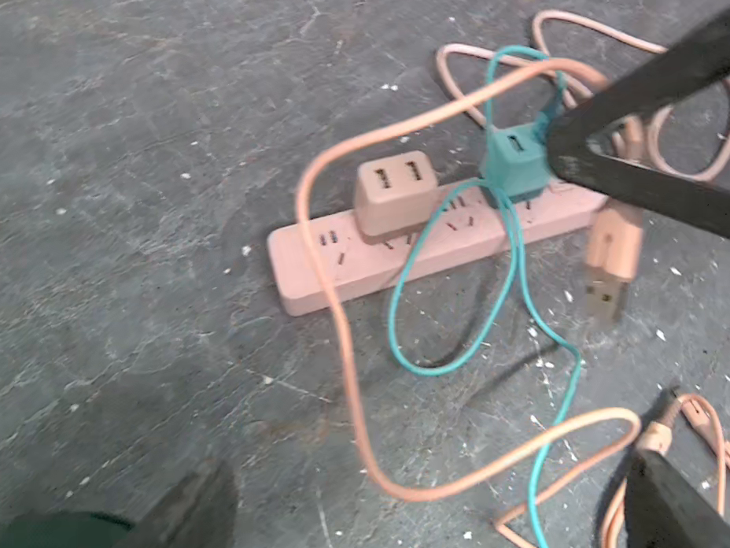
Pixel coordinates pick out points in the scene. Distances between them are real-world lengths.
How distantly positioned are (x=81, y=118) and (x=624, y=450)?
0.404 m

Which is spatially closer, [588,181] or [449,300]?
[588,181]

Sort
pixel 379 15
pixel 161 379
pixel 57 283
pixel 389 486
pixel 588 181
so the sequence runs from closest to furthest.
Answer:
pixel 588 181, pixel 389 486, pixel 161 379, pixel 57 283, pixel 379 15

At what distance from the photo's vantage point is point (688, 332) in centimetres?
33.0

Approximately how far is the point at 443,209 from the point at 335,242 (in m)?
0.070

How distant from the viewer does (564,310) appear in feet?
1.093

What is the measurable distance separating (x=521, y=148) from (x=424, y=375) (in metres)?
0.135

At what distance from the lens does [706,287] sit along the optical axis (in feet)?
1.132

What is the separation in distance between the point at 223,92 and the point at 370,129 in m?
0.115

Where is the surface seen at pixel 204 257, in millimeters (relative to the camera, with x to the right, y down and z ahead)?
(-96, -12, 339)

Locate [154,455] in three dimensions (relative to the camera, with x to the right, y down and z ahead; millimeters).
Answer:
(-101, 80, 290)

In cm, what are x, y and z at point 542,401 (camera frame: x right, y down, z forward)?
(10.4, 6.7, 30.7)

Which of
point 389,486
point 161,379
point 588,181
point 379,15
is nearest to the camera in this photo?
point 588,181

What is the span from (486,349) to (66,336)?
0.233 metres

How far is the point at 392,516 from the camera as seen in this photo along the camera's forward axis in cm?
28.0

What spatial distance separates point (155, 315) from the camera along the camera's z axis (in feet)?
1.056

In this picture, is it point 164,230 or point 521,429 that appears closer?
point 521,429

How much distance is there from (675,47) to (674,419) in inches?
9.36

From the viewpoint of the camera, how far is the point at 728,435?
0.991 ft

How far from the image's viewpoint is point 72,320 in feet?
1.045

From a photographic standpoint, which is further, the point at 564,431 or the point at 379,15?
the point at 379,15

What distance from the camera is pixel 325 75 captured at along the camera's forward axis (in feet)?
1.367

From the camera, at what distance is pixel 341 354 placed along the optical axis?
0.314 metres
